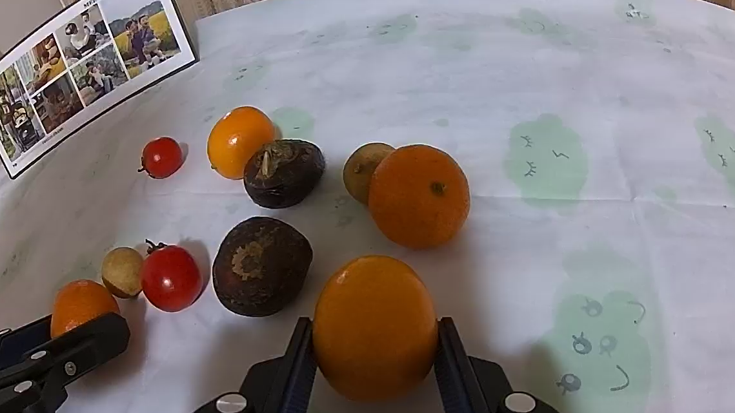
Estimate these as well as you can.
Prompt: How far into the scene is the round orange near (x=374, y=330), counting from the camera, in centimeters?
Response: 10.3 cm, roughly.

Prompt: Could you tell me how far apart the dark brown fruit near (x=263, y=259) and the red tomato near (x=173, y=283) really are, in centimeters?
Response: It's about 4.5 cm.

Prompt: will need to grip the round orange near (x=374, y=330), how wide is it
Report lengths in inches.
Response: About 1.4 in across.

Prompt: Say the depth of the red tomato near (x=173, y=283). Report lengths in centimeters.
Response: It's 15.2 cm away.

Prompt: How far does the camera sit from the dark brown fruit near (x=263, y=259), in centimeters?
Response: 14.6 cm from the camera.

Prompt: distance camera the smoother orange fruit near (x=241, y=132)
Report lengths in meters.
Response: 0.200 m.

